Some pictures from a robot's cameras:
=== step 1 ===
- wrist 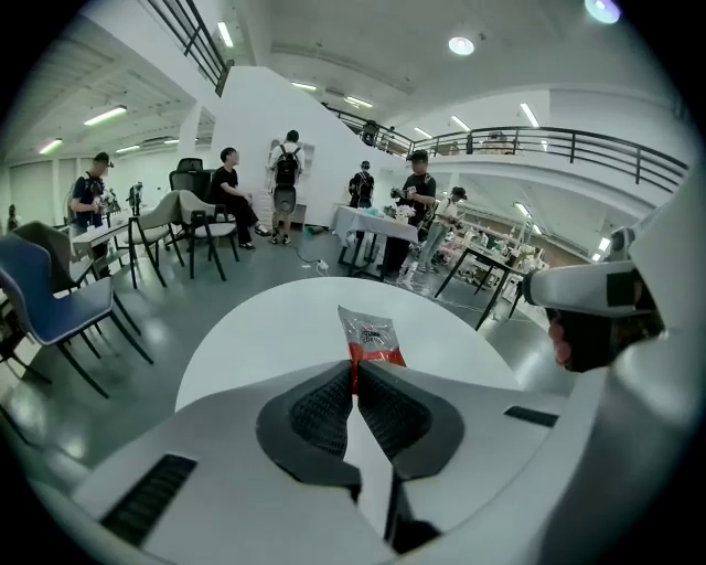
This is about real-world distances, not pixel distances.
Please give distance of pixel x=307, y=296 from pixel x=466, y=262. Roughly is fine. 449 cm.
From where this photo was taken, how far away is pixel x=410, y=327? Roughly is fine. 33 cm.
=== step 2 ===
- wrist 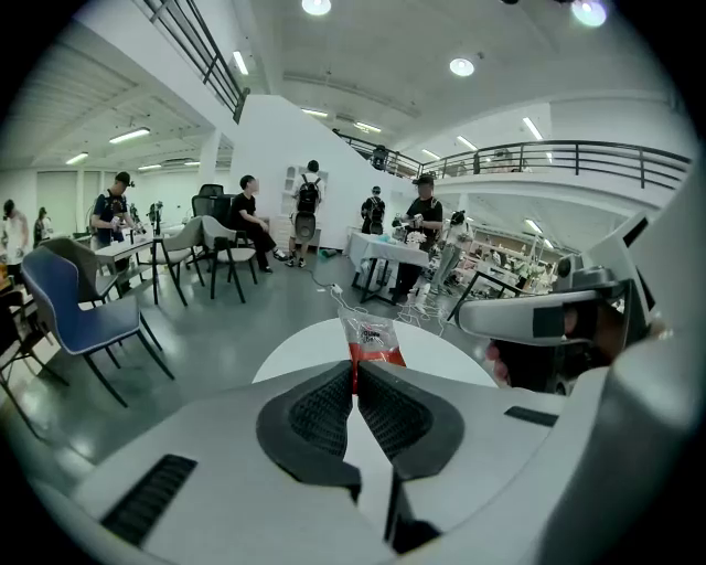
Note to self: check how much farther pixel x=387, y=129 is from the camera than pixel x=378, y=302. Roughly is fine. 437 cm.
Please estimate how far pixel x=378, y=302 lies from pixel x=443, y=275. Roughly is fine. 178 cm.
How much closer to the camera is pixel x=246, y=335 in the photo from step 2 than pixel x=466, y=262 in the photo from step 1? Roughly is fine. 254 cm.
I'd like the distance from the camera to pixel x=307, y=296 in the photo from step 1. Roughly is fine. 34 cm.
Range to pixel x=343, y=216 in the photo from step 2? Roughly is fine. 426 cm.
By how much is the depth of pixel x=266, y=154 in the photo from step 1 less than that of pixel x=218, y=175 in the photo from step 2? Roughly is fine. 149 cm.
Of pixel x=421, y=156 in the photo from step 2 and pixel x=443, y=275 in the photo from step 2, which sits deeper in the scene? Pixel x=421, y=156 in the photo from step 2.
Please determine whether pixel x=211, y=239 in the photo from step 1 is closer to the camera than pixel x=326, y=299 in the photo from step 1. Nope.
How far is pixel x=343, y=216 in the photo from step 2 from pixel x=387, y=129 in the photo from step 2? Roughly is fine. 655 cm.
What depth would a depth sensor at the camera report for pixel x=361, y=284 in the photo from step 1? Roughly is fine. 43 cm.
